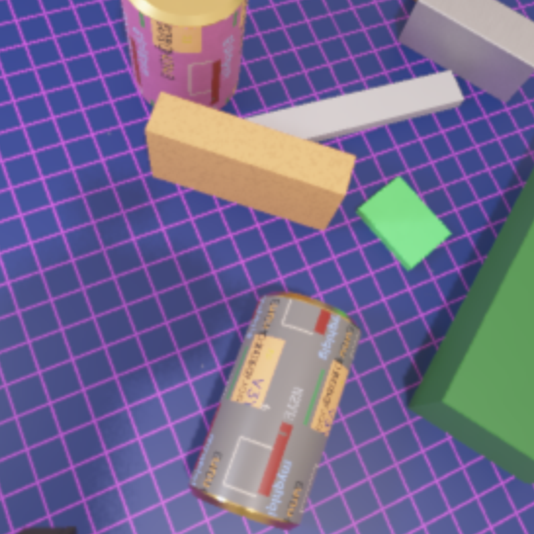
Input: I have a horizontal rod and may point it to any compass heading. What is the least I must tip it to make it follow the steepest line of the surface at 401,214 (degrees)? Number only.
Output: 0
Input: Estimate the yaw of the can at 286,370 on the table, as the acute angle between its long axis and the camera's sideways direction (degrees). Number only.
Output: 70
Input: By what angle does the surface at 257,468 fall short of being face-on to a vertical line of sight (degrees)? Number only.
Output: 5
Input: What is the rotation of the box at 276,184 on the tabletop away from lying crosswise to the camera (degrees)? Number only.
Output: 16
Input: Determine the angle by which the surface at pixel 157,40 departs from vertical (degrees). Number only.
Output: 0
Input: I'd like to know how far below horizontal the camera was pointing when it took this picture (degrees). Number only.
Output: 73
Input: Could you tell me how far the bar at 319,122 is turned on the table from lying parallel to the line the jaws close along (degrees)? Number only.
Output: 20
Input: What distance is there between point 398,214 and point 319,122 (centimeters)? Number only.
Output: 9
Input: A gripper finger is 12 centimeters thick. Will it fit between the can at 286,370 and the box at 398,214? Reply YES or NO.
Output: NO.
